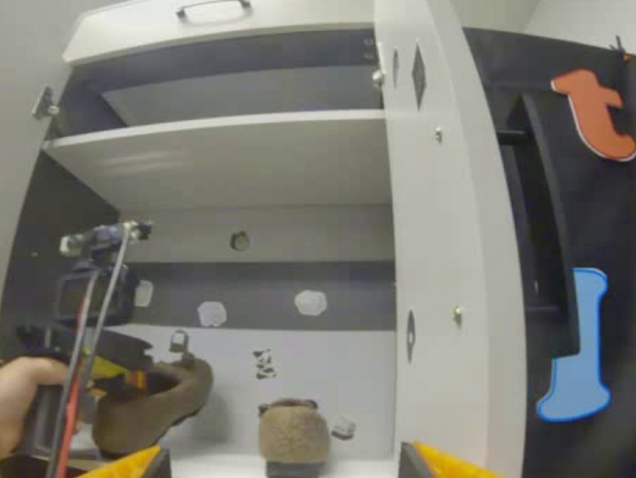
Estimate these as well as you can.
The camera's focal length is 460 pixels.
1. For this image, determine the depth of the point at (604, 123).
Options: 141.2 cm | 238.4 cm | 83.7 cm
83.7 cm
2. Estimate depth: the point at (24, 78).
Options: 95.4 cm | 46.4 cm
46.4 cm
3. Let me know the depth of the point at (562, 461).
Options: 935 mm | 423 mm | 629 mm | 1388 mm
629 mm
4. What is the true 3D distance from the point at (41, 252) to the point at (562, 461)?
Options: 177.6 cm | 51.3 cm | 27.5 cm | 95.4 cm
95.4 cm
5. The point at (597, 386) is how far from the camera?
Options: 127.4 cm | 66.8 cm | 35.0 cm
66.8 cm
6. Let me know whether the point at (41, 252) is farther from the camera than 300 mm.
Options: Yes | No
Yes
